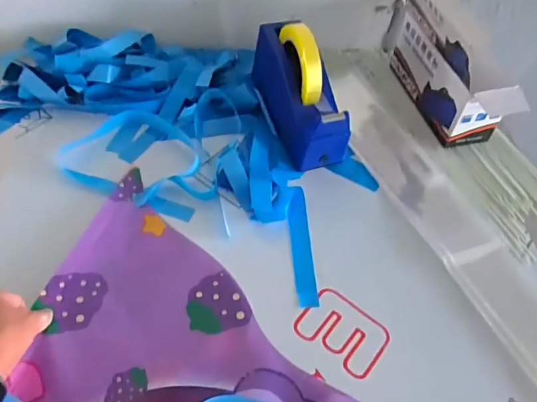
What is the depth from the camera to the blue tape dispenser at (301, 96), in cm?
65.3
